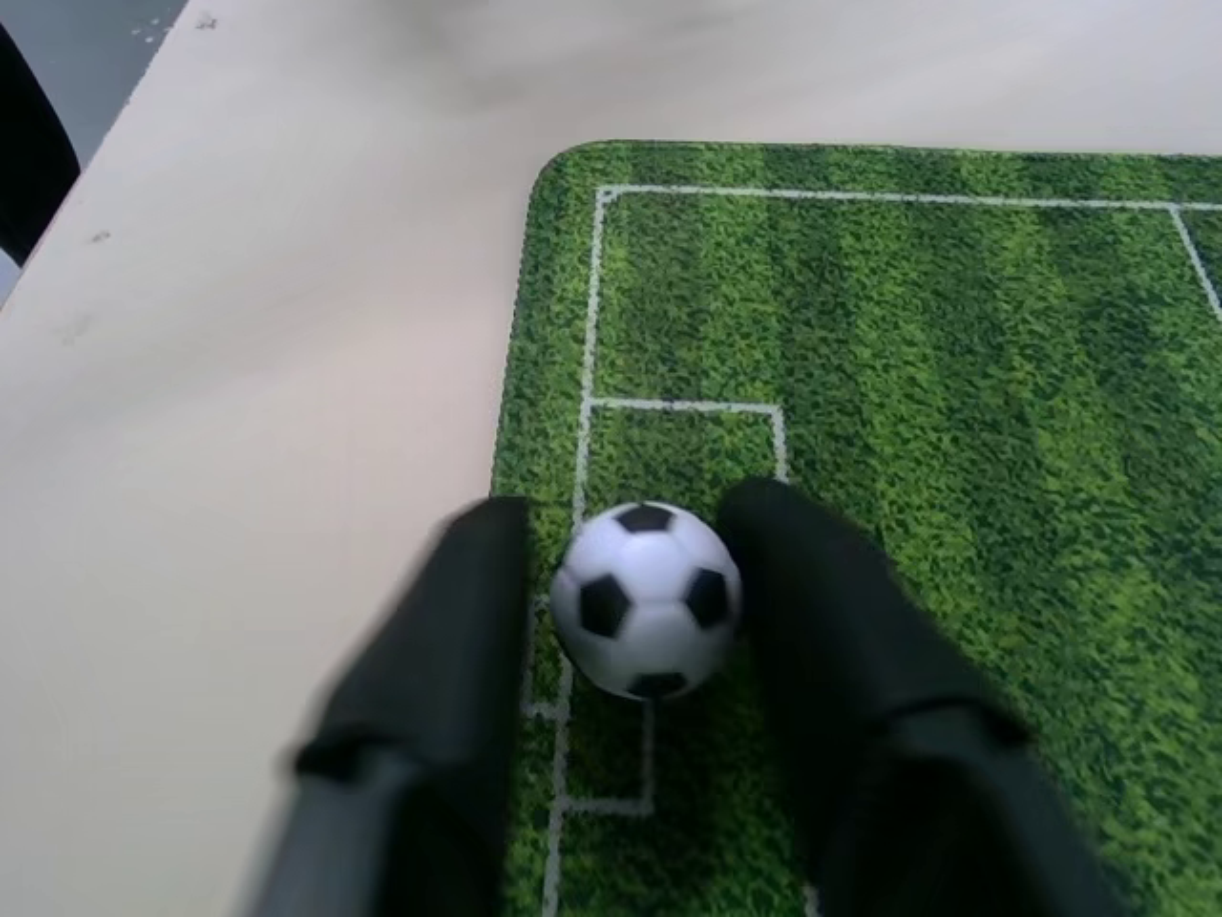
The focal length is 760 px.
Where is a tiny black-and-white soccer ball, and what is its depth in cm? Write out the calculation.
Location: (646, 587)
Edges: (645, 503), (645, 698)
Apparent size = 698 - 503 = 195 px
Actual size ≈ 2.1 cm
Depth = focal length · actual size / apparent size = 760 · 2.1 / 195 = 8.2 cm
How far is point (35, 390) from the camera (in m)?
0.125
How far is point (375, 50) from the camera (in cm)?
17.5
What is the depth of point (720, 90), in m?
0.160
